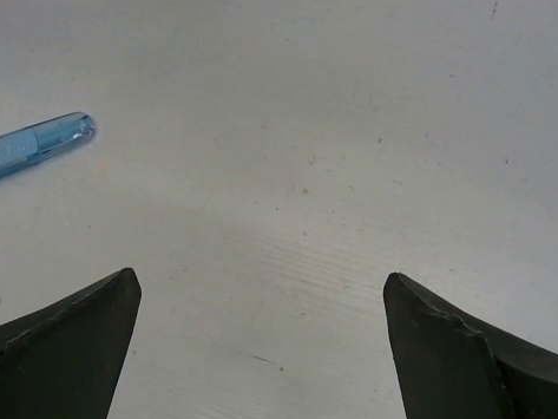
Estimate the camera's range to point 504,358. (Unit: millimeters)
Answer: Roughly 80 millimeters.
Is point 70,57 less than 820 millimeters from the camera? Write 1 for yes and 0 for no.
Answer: 1
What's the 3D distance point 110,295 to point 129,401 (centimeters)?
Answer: Roughly 17.5 centimeters.
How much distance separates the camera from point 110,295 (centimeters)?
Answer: Roughly 12.7 centimeters.
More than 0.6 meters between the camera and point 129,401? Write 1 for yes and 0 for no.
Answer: 0
